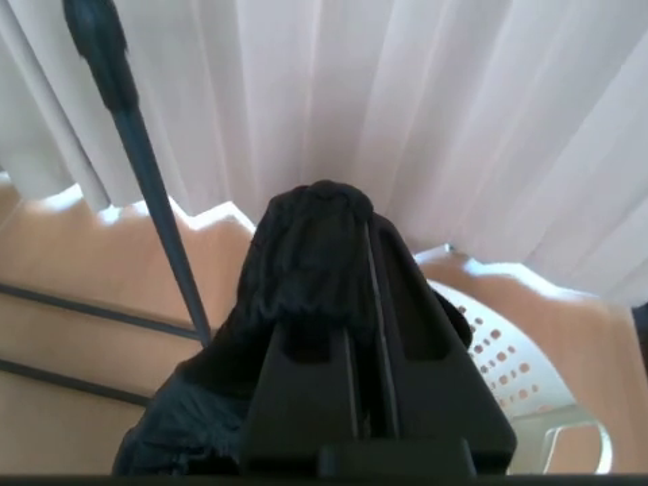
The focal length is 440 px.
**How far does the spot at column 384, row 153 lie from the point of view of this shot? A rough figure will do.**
The spot at column 384, row 153 sits about 91 cm away.

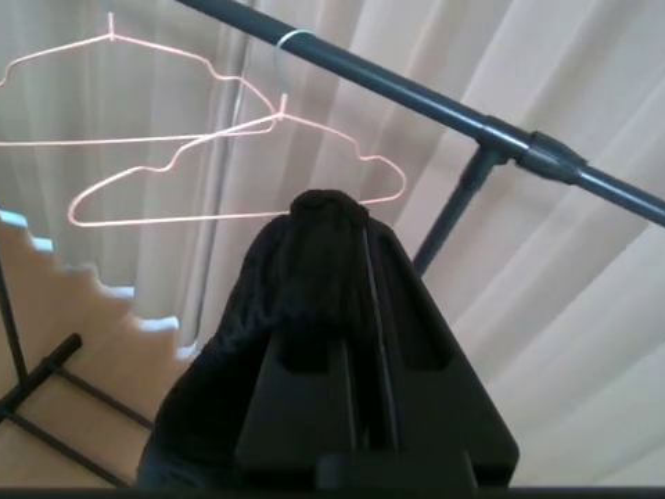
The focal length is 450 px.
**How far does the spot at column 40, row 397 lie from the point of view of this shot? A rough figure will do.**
The spot at column 40, row 397 sits about 123 cm away.

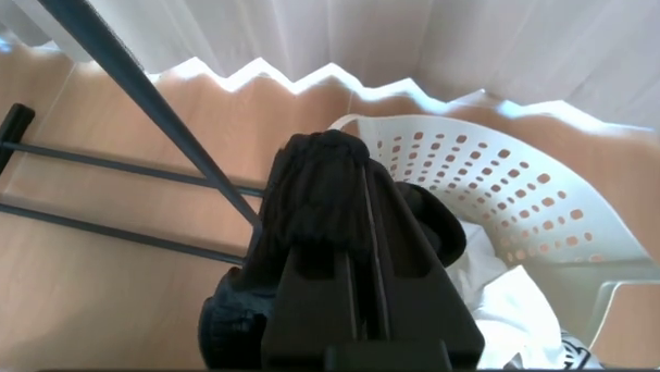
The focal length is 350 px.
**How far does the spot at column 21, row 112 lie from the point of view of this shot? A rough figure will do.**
The spot at column 21, row 112 sits about 95 cm away.

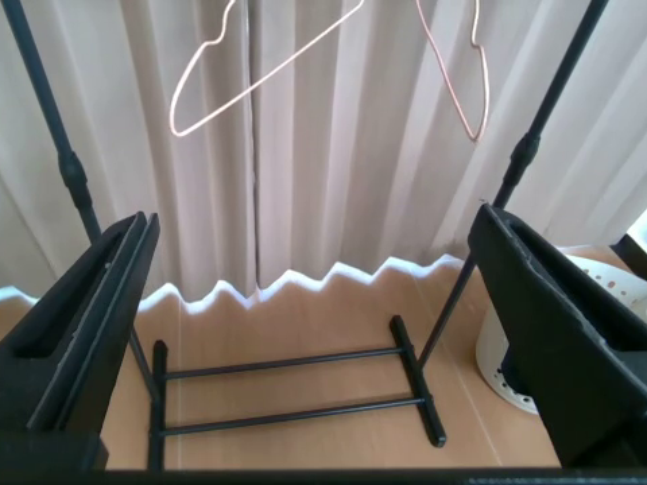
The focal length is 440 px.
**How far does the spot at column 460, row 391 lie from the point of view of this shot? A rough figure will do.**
The spot at column 460, row 391 sits about 136 cm away.

